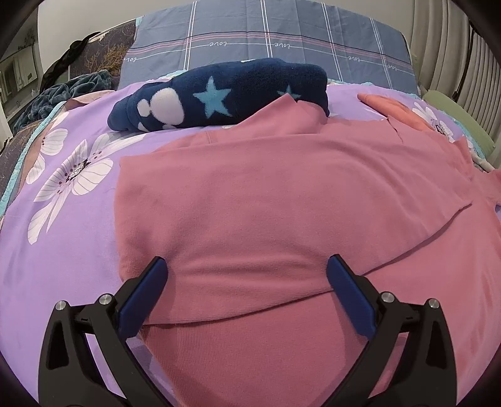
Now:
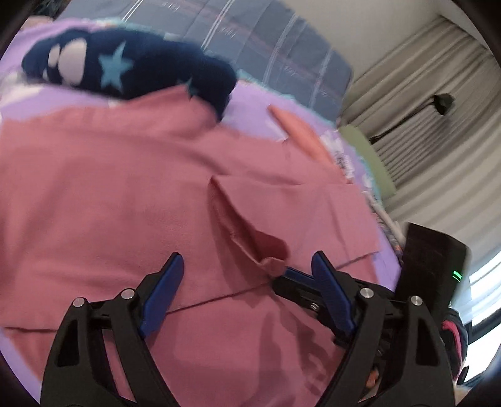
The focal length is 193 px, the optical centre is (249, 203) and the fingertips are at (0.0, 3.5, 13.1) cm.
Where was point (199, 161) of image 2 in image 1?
[331, 147]
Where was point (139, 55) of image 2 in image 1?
[232, 80]
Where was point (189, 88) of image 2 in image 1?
[291, 94]
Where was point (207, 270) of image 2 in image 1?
[366, 240]
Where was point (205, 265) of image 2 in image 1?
[364, 235]
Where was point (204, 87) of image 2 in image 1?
[302, 91]
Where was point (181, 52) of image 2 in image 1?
[267, 66]
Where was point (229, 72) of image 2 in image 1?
[319, 69]
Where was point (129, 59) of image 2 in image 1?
[224, 86]
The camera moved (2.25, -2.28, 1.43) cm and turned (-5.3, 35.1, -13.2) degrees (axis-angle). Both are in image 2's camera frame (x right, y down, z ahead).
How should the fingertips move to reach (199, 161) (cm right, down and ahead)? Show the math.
In image 1: (331, 147)
Lens distortion: small
With the camera's turn undone = (331, 147) rotated by (5.3, -35.1, 13.2) degrees = (221, 138)
Disparity in y = 138 − 161 = -23 px
Pixels from centre = 138 − 203 = -65 px
Depth = (focal length × move down − pixels from centre × move ahead) ÷ disparity = (193 × (-2.28) − (-65) × 1.43) ÷ (-23) = (-440.04 − (-92.95)) ÷ (-23) = -347.09 ÷ (-23) = 15.1 cm
Right of the camera = (x − centre x) × depth ÷ focal length = (199 − 249) × 15.1 ÷ 193 = -3.9 cm
Down from the camera = (y − centre y) × depth ÷ focal length = (161 − 203) × 15.1 ÷ 193 = -3.3 cm
From the fingertips = (right, down, depth) − fingertips = (-3.9, -3.3, 15.1) − (0.0, 3.5, 13.1) = (-3.9, -6.8, 2.0) cm
Is that point where the fingertips would close? no
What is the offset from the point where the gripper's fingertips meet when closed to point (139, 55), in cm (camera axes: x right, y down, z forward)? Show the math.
In image 1: (232, 80)
Lens distortion: too large to triangulate
Estimated depth ≈ 13.4 cm
Right of the camera ≈ -11.6 cm
Down from the camera ≈ -15.7 cm
From the fingertips = (right, down, depth) − fingertips = (-11.6, -15.7, 13.4) − (0.0, 3.5, 13.1) = (-11.6, -19.2, 0.3) cm
Is that point where the fingertips would close? no
